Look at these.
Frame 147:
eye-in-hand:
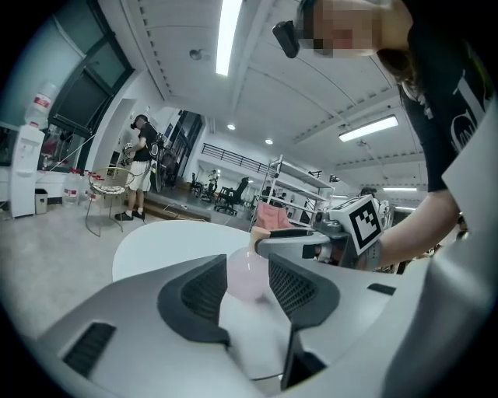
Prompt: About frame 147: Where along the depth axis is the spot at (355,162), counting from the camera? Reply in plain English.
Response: The spot at (355,162) appears at a camera distance of 2.91 metres.

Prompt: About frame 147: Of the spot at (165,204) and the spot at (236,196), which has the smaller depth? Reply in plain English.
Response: Looking at the spot at (165,204) and the spot at (236,196), the camera sits closer to the spot at (165,204).

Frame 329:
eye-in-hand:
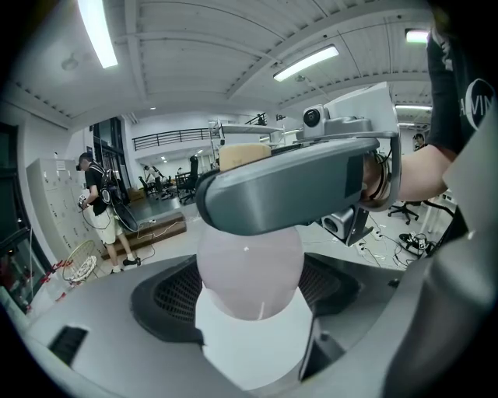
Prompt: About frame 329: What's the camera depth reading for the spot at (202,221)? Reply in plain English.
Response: The camera sees the spot at (202,221) at a depth of 2.32 metres.

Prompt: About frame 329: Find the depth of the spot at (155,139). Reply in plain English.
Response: The spot at (155,139) lies at roughly 5.73 metres from the camera.

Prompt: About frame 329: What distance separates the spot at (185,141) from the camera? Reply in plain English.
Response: The image puts the spot at (185,141) at a depth of 6.87 metres.

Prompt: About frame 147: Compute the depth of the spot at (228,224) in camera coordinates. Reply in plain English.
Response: Looking through the camera, the spot at (228,224) is about 2.77 metres away.

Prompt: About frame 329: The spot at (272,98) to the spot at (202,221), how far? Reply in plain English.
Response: Measured in 3D, the distance from the spot at (272,98) to the spot at (202,221) is 3.98 metres.

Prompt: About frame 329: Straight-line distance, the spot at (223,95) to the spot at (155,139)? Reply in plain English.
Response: In the real scene, the spot at (223,95) and the spot at (155,139) are separated by 6.23 metres, point to point.

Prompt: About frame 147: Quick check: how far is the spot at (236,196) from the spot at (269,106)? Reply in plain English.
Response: The straight-line distance between the spot at (236,196) and the spot at (269,106) is 2.45 metres.

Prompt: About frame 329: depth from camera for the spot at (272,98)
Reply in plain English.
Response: The spot at (272,98) lies at roughly 2.91 metres from the camera.

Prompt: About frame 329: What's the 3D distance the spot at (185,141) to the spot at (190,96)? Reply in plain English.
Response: The straight-line distance between the spot at (185,141) and the spot at (190,96) is 5.77 metres.

